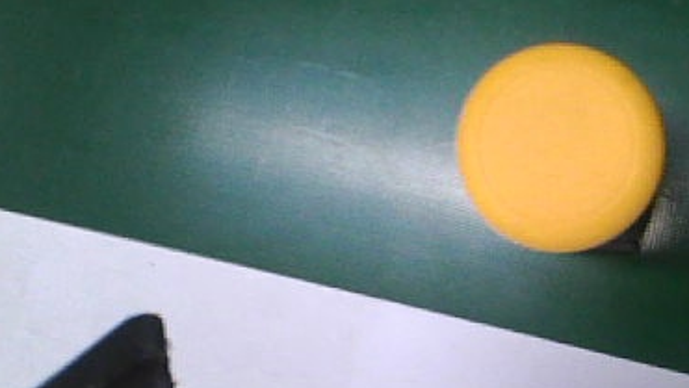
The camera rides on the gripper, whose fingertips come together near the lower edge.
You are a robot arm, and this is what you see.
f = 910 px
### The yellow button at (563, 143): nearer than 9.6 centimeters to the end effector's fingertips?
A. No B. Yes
B

